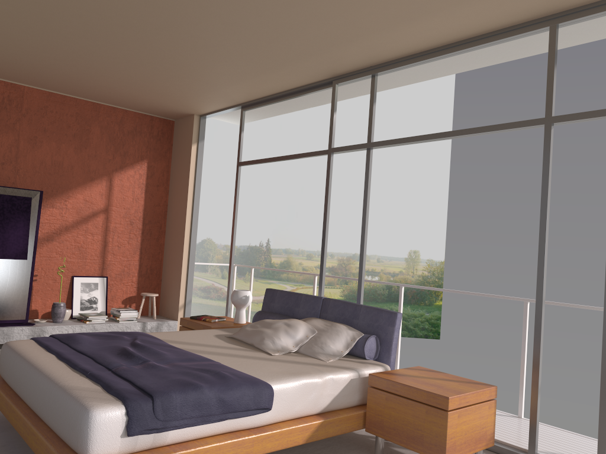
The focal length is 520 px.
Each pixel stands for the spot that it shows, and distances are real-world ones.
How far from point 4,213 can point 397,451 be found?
495 cm

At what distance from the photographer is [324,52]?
473cm

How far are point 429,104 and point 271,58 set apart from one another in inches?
832

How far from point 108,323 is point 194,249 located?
58.3 inches

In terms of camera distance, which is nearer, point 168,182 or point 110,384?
point 110,384

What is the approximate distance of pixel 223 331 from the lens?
4800 millimetres

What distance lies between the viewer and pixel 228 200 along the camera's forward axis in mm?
24227

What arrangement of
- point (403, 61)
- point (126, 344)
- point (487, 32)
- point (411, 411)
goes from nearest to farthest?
point (411, 411), point (126, 344), point (487, 32), point (403, 61)

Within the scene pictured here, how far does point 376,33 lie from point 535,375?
285 cm

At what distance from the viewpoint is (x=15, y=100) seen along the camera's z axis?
6.38 metres

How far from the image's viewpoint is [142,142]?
7.46 meters

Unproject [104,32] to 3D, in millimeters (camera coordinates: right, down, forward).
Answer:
(-1753, -1716, 4633)

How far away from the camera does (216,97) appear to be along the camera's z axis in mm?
6418

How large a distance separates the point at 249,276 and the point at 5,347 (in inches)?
806

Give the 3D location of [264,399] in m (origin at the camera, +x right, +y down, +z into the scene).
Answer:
(-0.22, 1.00, 3.02)

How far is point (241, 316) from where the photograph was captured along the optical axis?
539 centimetres

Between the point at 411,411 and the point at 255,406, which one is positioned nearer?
the point at 255,406

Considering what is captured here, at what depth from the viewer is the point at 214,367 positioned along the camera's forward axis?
130 inches

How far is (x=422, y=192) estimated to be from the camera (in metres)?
24.5

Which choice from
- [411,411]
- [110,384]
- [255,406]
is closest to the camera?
[110,384]

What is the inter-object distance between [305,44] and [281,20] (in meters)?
0.48

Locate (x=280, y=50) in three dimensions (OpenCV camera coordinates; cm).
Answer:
(-21, -160, 476)

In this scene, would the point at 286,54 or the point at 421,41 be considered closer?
the point at 421,41
